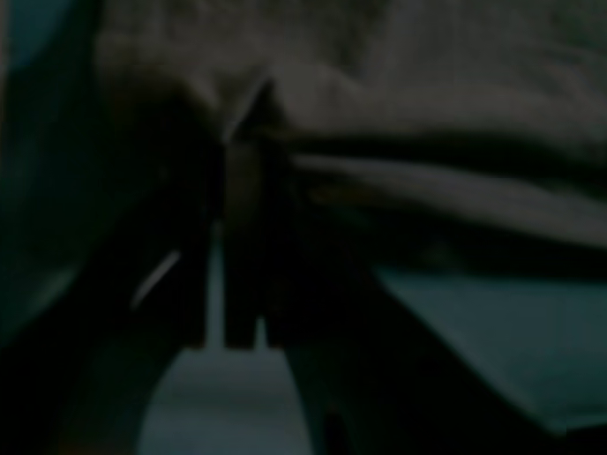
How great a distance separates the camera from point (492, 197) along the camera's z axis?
17.0cm

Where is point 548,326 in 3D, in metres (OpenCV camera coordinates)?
(0.084, 0.035, 0.181)

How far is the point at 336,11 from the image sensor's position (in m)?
0.16

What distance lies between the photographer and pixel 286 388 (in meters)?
0.16

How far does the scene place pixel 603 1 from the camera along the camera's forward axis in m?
0.20

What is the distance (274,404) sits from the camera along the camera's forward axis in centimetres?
15.5

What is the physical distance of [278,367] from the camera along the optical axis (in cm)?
15.5

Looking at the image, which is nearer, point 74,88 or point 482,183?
point 74,88

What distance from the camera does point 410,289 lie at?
16.4 cm

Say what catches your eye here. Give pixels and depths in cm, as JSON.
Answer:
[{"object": "T-shirt", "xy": [455, 27], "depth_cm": 17.1}]

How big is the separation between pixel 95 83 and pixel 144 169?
29 mm

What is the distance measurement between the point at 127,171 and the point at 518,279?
5.32 inches

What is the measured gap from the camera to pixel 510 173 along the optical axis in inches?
6.79

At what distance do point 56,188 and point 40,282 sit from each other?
27 millimetres

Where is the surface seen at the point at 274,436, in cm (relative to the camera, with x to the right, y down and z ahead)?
(-1.0, 6.7, 15.5)

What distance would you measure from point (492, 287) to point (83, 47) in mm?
153

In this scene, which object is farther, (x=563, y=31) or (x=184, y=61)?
(x=563, y=31)
